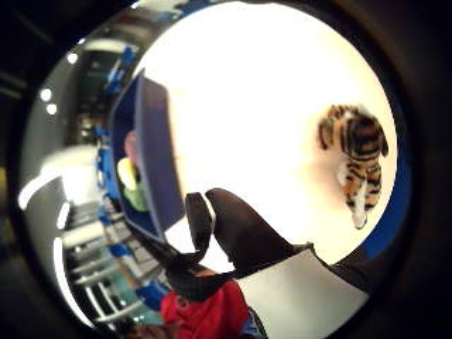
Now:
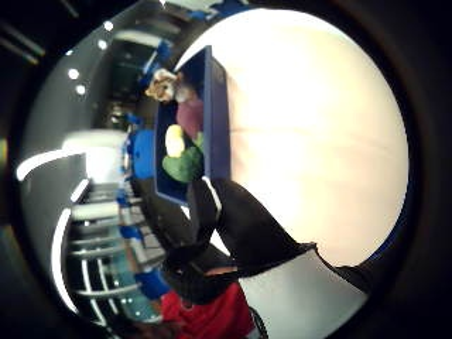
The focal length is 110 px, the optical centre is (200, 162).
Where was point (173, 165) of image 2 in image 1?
[128, 197]
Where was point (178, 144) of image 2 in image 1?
[131, 178]
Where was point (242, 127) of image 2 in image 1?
[180, 156]
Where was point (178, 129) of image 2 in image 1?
[127, 160]
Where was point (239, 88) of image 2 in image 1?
[178, 110]
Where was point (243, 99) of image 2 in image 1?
[182, 123]
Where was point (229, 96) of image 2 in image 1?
[170, 120]
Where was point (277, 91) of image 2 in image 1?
[213, 111]
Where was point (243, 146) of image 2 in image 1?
[186, 172]
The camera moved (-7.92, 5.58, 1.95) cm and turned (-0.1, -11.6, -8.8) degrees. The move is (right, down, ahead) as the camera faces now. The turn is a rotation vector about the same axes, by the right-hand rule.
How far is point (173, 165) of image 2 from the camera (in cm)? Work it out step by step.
Same point in image 1: (128, 197)
Lens distortion: too large to triangulate
Estimated depth ≈ 25.9 cm
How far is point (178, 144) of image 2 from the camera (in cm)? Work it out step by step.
Same point in image 1: (131, 178)
Lens distortion: too large to triangulate
Estimated depth ≈ 25.7 cm
